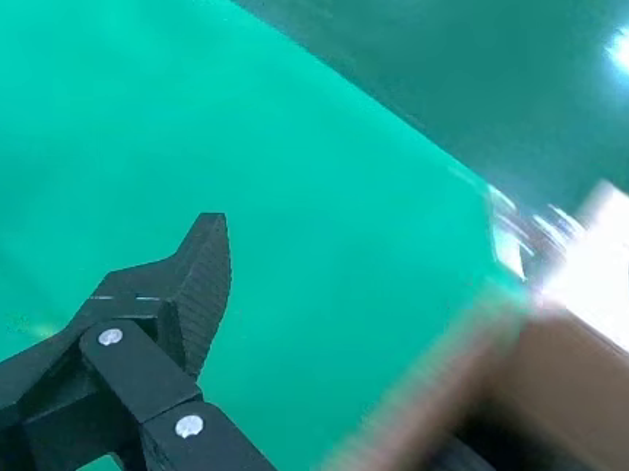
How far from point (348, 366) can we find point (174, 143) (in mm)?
270

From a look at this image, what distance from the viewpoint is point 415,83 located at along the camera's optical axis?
60.4 centimetres

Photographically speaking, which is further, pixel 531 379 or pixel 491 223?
pixel 491 223

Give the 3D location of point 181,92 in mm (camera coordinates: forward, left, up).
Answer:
(641, 128, 142)

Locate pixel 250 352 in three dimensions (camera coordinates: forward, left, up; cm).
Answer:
(53.7, 5.0, -9.5)

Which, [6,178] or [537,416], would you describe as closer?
[537,416]

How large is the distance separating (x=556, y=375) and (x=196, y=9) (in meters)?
0.529

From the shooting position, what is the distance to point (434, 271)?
53.8 centimetres

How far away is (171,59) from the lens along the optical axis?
2.158 feet

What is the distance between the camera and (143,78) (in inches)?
25.79

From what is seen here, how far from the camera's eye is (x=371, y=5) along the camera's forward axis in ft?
2.129

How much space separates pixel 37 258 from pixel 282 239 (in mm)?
219

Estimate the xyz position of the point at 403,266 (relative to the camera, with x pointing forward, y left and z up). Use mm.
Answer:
(543, -78, -26)

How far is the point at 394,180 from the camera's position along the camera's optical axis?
573 millimetres

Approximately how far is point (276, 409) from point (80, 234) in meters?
0.240

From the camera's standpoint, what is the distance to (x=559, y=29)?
0.606 meters

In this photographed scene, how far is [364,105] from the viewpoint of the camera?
0.605 meters

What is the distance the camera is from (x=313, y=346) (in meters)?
0.531

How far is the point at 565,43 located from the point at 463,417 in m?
0.392

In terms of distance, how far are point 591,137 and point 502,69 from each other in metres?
0.110
